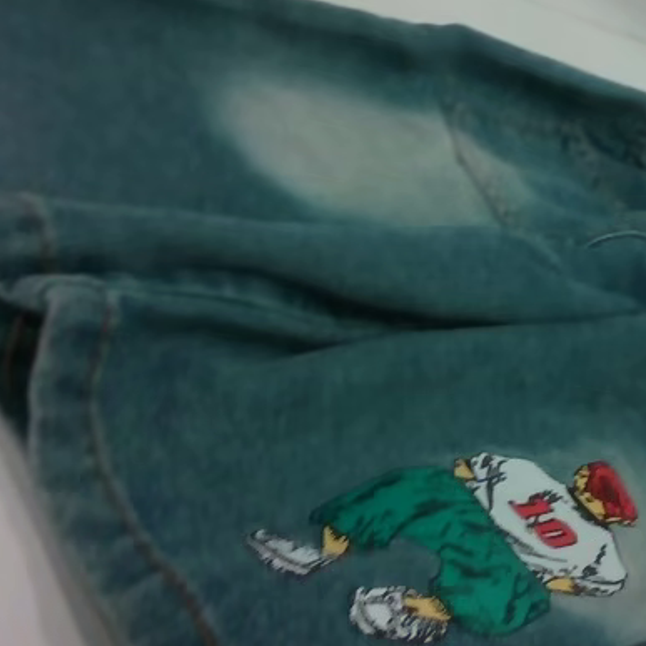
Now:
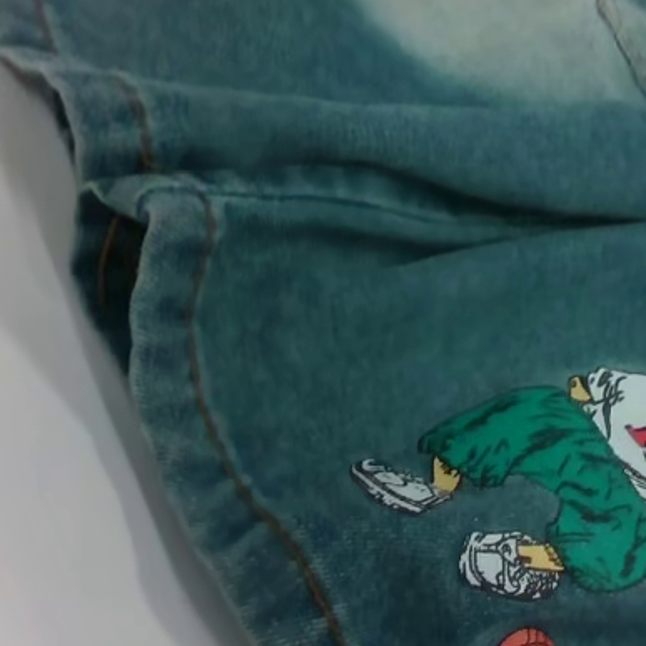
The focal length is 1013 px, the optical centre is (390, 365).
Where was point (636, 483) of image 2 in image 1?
[517, 549]
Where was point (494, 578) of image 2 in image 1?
[385, 625]
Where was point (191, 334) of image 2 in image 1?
[89, 411]
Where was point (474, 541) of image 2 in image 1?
[361, 595]
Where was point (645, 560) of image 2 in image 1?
[524, 610]
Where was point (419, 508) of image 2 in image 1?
[307, 569]
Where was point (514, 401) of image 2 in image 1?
[400, 477]
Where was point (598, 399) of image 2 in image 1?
[481, 478]
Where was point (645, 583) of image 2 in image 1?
[526, 629]
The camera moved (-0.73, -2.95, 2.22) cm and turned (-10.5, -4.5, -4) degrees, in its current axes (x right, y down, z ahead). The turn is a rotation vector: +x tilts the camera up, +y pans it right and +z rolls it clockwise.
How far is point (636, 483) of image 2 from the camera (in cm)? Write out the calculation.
In image 1: (517, 549)
Lens distortion: small
Corrected for the turn = (517, 549) rotated by (10.5, 4.5, 4) degrees = (589, 374)
Disparity in y = 374 - 483 = -109 px
Pixels from centre = 374 - 365 = 9 px
Depth = (focal length * move down - pixels from centre * move ahead) / disparity = (1013 * (-2.95) - 9 * 2.22) / (-109) = (-2988.35 - 19.98) / (-109) = -3008.33 / (-109) = 27.6 cm
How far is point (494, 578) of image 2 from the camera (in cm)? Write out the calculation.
In image 1: (385, 625)
Lens distortion: small
Corrected for the turn = (385, 625) rotated by (10.5, 4.5, 4) degrees = (453, 436)
Disparity in y = 436 - 578 = -142 px
Pixels from centre = 436 - 365 = 71 px
Depth = (focal length * move down - pixels from centre * move ahead) / disparity = (1013 * (-2.95) - 71 * 2.22) / (-142) = (-2988.35 - 157.62) / (-142) = -3145.97 / (-142) = 22.2 cm
